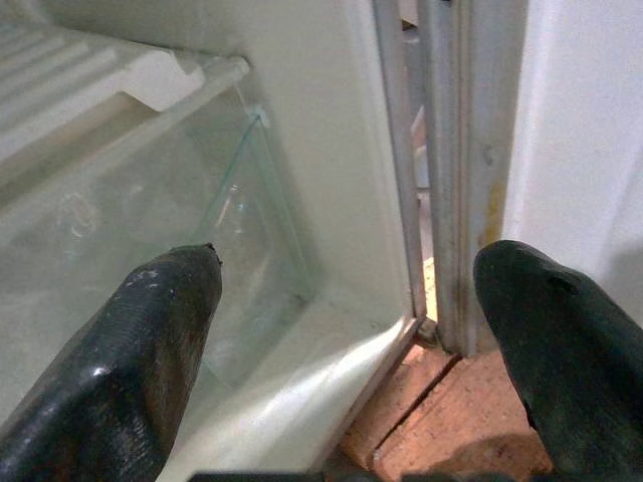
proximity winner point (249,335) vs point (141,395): point (141,395)
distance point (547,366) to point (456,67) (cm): 14.4
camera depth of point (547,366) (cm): 7.5
